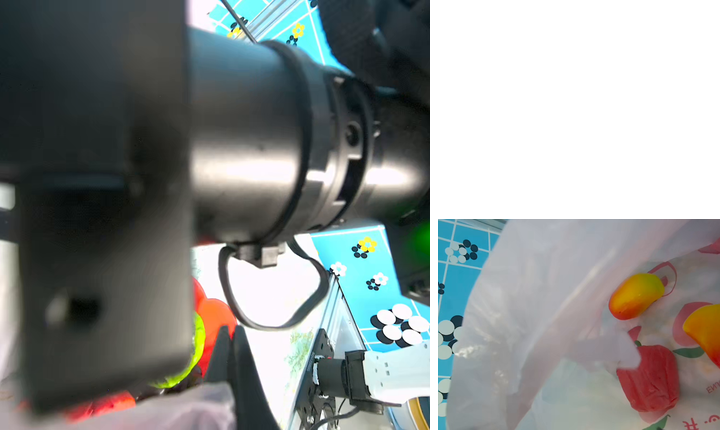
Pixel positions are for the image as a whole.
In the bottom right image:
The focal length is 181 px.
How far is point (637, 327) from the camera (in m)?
0.288
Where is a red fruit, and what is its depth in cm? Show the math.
Pixel: (649, 376)
Edge pixels: (625, 393), (677, 368)
Size in the image = √((677 − 625)² + (393 − 368)²) = 58 px
True size ≈ 6.9 cm
Distance from the camera = focal length × true size ÷ size in the image = 181 × 6.9 ÷ 58 = 21.5 cm
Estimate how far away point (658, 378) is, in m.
0.215
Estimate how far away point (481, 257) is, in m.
0.478
